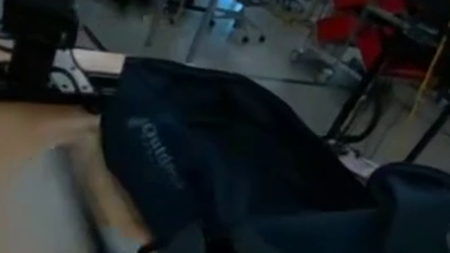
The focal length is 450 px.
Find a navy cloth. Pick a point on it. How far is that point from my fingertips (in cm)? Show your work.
Where the fingertips would meet: pixel (214, 244), depth: about 10.9 cm
Navy cloth: pixel (175, 131), depth: about 50.4 cm
Ahead = object depth - fingertip depth = 50.4 - 10.9 = 39.5 cm
Right of the fingertips: about -0.5 cm
Down from the fingertips: about -5.9 cm
Straight-line distance = sqrt(ahead^2 + right^2 + down^2) = sqrt(39.5^2 + (-0.5)^2 + (-5.9)^2) = 39.9 cm
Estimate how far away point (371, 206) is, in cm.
47.2
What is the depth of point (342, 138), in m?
2.820
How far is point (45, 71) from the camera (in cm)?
59.5
